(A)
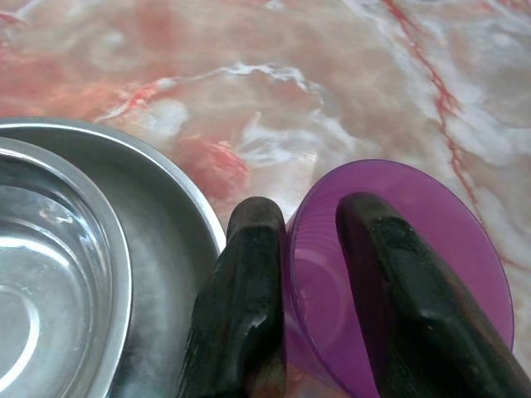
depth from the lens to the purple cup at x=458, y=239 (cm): 12.4
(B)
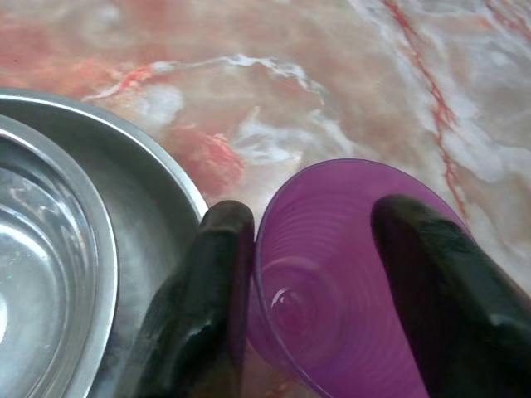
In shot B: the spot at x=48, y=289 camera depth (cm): 13.6
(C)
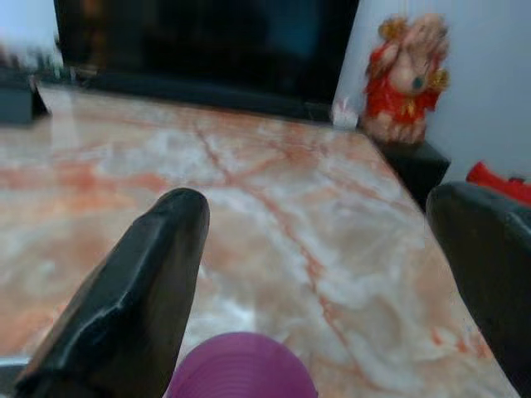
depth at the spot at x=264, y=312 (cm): 30.2
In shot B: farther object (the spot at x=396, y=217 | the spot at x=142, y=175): spot at x=142, y=175
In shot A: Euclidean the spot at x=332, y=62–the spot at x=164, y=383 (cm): 24.9
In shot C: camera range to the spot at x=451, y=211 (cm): 9.2
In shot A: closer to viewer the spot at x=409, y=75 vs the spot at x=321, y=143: spot at x=321, y=143
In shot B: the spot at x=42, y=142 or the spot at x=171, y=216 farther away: spot at x=171, y=216
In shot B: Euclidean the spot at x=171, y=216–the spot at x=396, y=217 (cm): 10.2
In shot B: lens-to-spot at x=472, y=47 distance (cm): 32.6
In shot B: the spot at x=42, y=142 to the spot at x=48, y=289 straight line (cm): 6.0
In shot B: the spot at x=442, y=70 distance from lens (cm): 29.5
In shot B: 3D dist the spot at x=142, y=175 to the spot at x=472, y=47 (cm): 34.1
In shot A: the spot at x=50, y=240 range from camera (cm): 15.4
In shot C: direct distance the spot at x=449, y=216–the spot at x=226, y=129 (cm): 61.6
